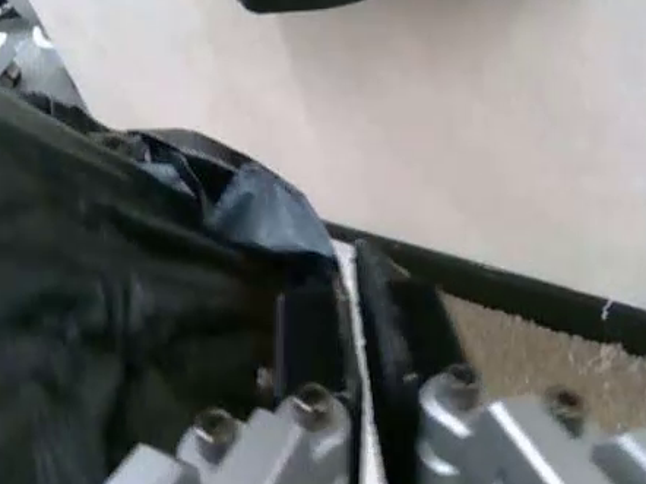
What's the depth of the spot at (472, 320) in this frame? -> 59.6cm.
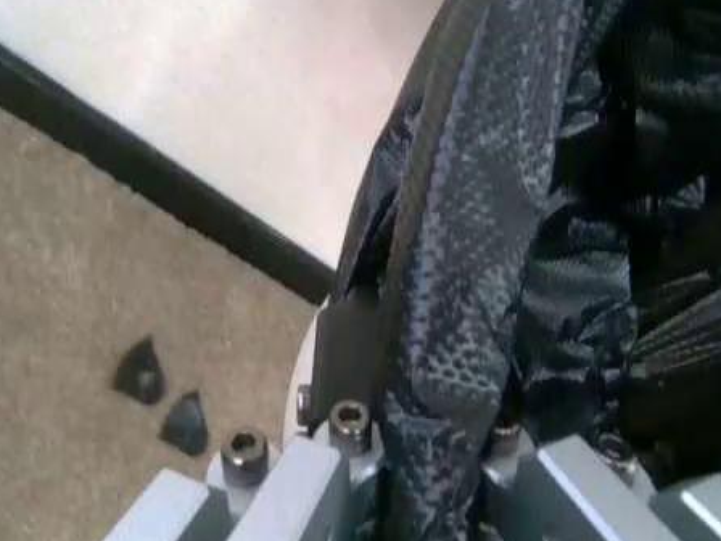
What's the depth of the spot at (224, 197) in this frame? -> 51.9cm.
